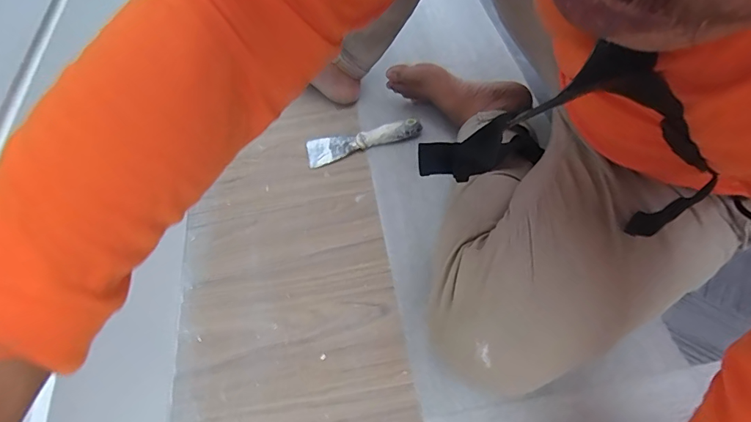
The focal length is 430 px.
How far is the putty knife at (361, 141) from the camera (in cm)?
69.5
